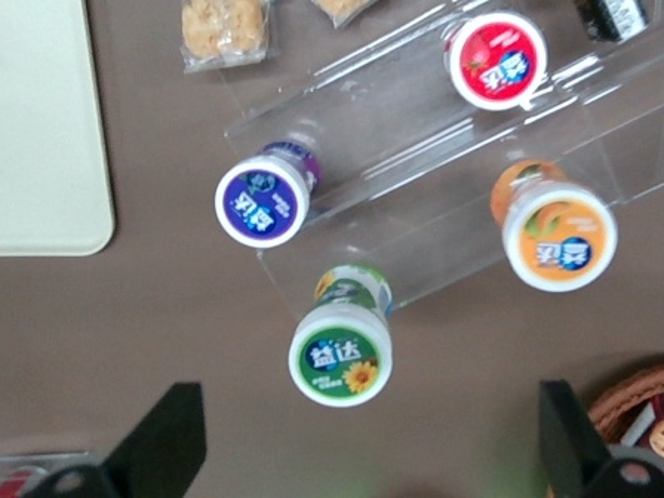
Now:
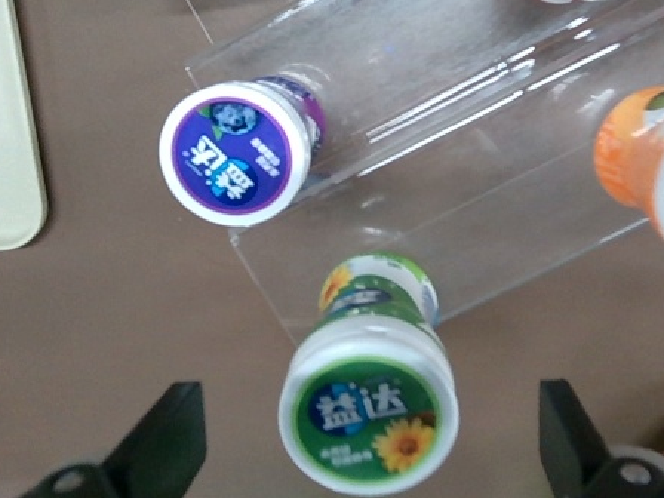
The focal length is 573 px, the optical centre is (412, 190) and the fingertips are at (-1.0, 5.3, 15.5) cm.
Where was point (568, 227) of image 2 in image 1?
[477, 248]
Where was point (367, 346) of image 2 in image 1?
[339, 320]
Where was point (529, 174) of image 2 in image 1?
[455, 211]
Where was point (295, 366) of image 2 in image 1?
[299, 331]
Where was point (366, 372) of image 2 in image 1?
[338, 334]
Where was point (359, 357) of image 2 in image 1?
[334, 326]
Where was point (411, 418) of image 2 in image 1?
[364, 361]
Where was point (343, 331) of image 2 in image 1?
[325, 311]
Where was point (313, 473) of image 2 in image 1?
[308, 392]
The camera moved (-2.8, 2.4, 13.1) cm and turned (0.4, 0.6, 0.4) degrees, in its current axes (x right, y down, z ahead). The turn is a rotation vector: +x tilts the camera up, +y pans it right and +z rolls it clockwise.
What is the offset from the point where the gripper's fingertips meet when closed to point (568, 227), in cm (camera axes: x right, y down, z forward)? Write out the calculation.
In image 1: (477, 248)
Lens distortion: small
With the camera's turn undone = (477, 248) rotated by (-0.4, -0.6, -0.4) degrees = (471, 252)
Shift in x = 471 - 568 = -97 px
Pixels from centre = 471 - 412 = 59 px
Depth = (focal length * move right - pixels from centre * move ahead) / shift = (573 * (-2.8) - 59 * 13.1) / (-97) = (-1604.4 - 772.9) / (-97) = -2377.3 / (-97) = 24.5 cm
Right of the camera = (x - centre x) * depth / focal length = (568 - 412) * 24.5 / 573 = 6.7 cm
Down from the camera = (y - centre y) * depth / focal length = (227 - 190) * 24.5 / 573 = 1.6 cm
From the fingertips = (right, down, depth) - fingertips = (6.7, 1.6, 24.5) - (-1.0, 5.3, 15.5) = (7.7, -3.7, 9.0) cm
Between the fingers? no
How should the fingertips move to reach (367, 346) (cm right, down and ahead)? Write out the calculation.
In image 1: (339, 320)
Lens distortion: small
With the camera's turn undone = (339, 320) rotated by (-0.4, -0.6, -0.4) degrees = (334, 325)
Shift in x = 334 - 367 = -33 px
Pixels from centre = 334 - 412 = -78 px
Depth = (focal length * move right - pixels from centre * move ahead) / shift = (573 * (-2.8) - (-78) * 13.1) / (-33) = (-1604.4 - (-1021.8)) / (-33) = -582.6 / (-33) = 17.7 cm
Right of the camera = (x - centre x) * depth / focal length = (367 - 412) * 17.7 / 573 = -1.4 cm
Down from the camera = (y - centre y) * depth / focal length = (346 - 190) * 17.7 / 573 = 4.8 cm
From the fingertips = (right, down, depth) - fingertips = (-1.4, 4.8, 17.7) - (-1.0, 5.3, 15.5) = (-0.4, -0.5, 2.2) cm
Between the fingers? no
